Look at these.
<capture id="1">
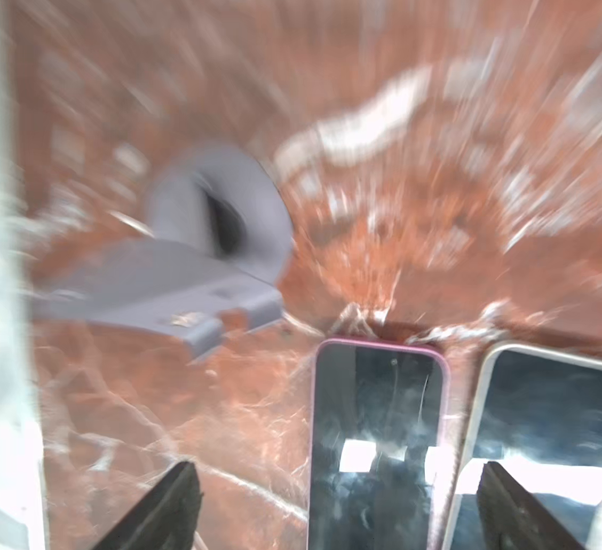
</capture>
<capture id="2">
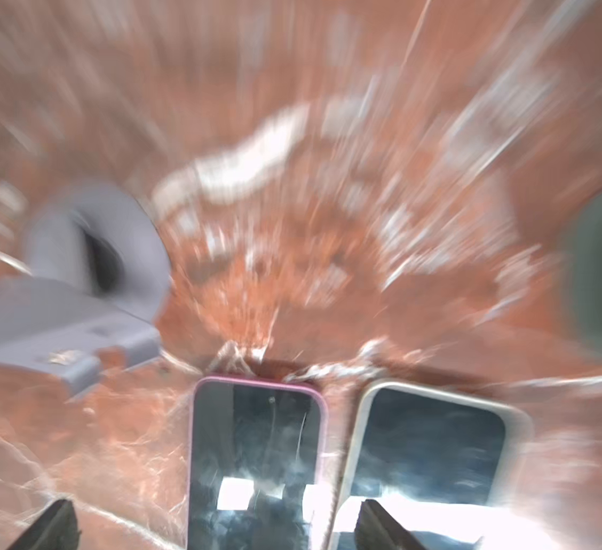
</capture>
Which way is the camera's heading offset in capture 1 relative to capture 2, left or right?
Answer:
left
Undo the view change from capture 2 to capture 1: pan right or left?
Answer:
right
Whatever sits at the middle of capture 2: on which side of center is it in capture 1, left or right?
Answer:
right
